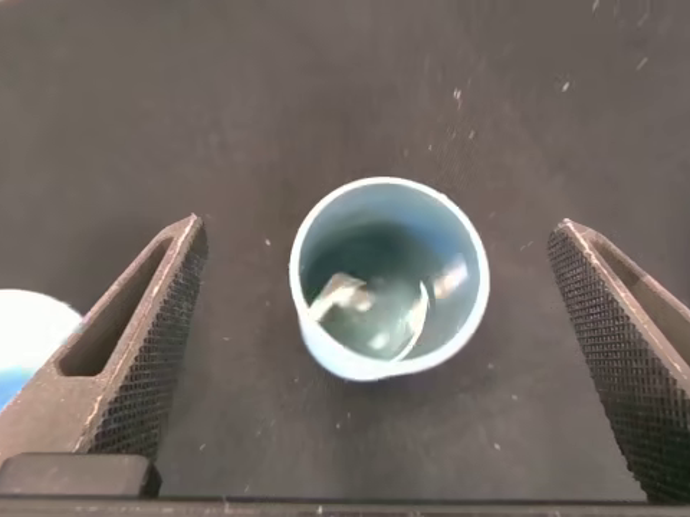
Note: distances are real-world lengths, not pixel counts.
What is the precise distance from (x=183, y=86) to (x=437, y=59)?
169 millimetres

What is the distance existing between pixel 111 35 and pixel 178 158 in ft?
0.351

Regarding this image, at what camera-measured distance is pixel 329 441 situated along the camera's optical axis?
0.242 metres

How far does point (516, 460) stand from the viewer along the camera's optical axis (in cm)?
24.4

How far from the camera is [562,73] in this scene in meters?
0.321

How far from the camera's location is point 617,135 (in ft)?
1.016

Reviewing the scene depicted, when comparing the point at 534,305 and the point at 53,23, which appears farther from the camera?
the point at 53,23

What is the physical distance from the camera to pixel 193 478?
0.761ft

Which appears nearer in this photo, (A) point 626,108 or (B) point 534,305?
(B) point 534,305

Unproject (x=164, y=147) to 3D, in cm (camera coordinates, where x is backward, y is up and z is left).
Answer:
(-28.5, 6.9, 11.2)

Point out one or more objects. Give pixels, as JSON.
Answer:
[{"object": "cup", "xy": [385, 276]}]

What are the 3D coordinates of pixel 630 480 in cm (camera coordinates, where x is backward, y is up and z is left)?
(-24.4, -11.6, -14.9)

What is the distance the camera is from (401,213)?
0.639 feet

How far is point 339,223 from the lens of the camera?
199 mm

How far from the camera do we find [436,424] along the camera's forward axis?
0.813ft

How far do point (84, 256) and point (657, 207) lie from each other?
352 mm
